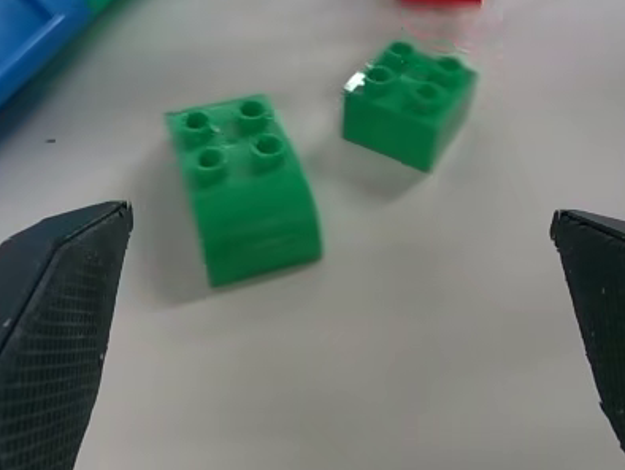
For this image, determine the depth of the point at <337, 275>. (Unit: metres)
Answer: 0.168 metres
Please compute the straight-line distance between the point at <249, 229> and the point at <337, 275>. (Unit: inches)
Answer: 1.1 inches
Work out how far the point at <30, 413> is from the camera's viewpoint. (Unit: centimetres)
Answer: 6.6 centimetres
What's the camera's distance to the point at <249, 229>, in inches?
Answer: 6.3 inches
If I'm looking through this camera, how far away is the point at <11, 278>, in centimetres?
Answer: 7.0 centimetres
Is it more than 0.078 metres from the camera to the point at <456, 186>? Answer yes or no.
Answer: yes
